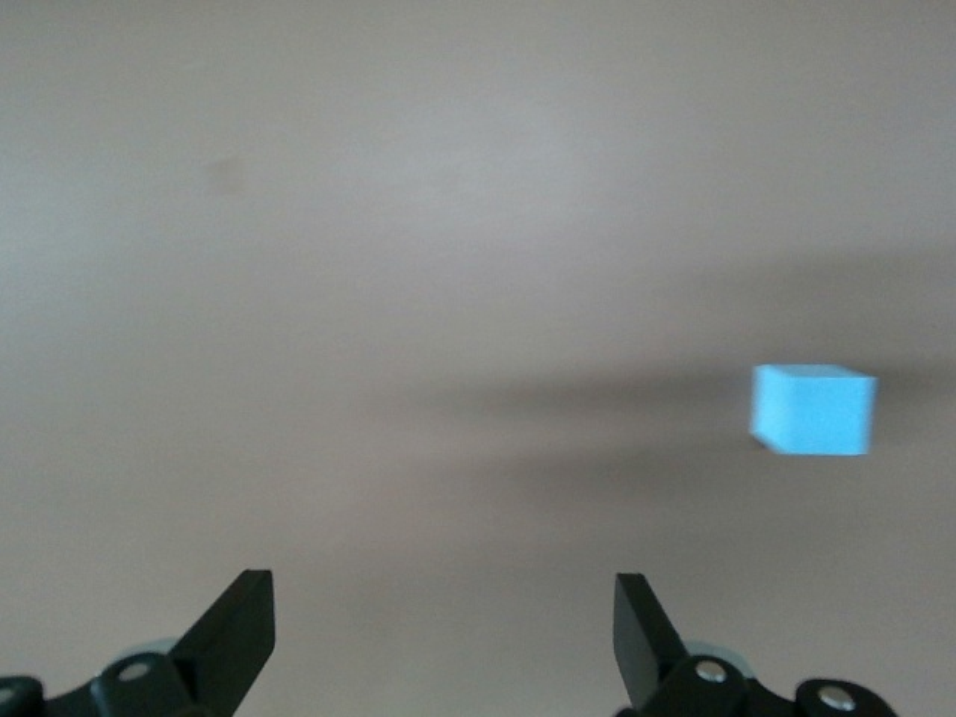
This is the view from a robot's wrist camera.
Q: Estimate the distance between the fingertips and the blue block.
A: 0.374m
